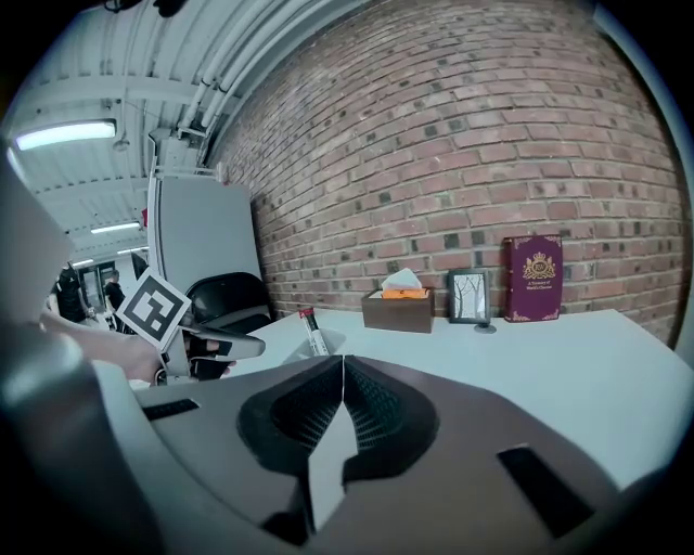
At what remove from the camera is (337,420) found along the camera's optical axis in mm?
203

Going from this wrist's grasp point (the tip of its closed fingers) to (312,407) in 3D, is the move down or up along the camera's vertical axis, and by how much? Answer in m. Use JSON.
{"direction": "down", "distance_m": 0.018}

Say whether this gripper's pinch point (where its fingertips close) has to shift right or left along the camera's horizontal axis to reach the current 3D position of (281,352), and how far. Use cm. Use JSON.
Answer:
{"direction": "left", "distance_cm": 17.7}

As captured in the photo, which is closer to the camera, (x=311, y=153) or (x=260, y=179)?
(x=311, y=153)

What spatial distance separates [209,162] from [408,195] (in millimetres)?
2568

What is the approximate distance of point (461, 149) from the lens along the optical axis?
13.85 inches

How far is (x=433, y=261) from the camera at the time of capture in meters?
0.471

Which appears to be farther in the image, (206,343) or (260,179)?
(260,179)

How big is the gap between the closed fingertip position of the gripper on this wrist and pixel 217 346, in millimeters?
173

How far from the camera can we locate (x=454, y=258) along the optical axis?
1.424 feet

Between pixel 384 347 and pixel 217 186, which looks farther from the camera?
pixel 217 186

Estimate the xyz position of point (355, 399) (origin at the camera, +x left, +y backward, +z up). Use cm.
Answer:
(-0.5, -8.8, -7.8)

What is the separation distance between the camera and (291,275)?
2.829 ft

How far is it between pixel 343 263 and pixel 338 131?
1.817 feet

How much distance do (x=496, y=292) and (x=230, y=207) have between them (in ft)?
3.976

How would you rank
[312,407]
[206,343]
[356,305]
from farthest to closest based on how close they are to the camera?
[356,305] > [206,343] > [312,407]

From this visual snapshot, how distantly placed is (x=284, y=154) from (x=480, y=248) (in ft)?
3.195

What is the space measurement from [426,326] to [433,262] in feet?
0.649

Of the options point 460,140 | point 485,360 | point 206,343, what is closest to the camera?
point 206,343

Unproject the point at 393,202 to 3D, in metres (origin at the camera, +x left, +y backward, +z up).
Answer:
(-0.151, -0.503, 0.237)

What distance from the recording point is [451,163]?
0.379 m

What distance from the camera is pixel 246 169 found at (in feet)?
3.183

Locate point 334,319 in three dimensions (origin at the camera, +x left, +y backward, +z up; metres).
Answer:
(0.048, -0.623, -0.175)

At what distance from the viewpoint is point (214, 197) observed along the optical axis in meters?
0.679

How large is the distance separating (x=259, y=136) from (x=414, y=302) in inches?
52.61

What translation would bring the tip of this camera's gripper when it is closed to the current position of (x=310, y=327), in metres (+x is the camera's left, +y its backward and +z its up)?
(0.068, -0.218, -0.057)

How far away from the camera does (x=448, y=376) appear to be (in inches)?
9.51
